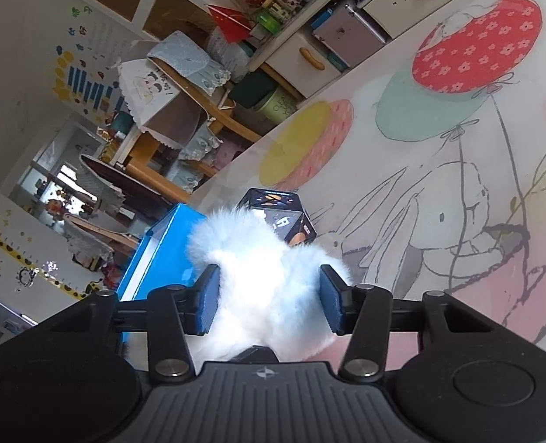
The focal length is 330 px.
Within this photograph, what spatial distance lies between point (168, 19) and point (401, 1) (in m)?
1.380

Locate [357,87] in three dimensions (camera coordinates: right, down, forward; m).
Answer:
(0.100, -0.156, 0.352)

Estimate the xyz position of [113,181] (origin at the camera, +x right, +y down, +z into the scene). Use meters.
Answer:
(-0.918, -0.219, 1.710)

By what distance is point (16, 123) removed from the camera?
2.787 meters

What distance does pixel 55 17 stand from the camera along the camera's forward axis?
5.594 ft

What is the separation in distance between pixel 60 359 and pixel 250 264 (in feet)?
0.275

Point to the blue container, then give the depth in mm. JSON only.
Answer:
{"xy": [162, 250], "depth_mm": 282}

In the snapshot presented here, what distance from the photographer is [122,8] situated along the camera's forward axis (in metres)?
1.572

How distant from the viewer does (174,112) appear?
160.2 cm

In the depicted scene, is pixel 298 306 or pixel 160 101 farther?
pixel 160 101

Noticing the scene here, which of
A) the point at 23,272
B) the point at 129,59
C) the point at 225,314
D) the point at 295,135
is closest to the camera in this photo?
the point at 225,314

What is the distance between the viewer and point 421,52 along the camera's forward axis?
0.880ft

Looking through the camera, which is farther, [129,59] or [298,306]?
[129,59]

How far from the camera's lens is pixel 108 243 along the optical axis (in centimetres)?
206.2

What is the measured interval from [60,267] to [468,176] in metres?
4.045

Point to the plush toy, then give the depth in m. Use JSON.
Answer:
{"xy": [271, 268], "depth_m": 0.128}

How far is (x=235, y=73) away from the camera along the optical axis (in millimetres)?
1684

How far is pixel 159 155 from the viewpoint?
1.824 m

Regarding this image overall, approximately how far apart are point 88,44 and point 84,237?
4.816ft
